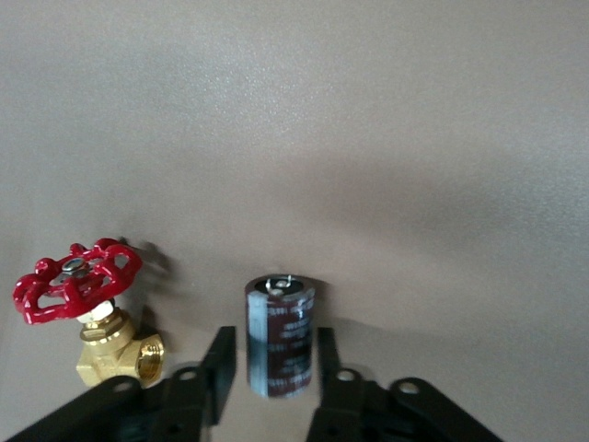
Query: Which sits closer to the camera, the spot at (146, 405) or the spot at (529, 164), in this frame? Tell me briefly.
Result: Pretty sure it's the spot at (146, 405).
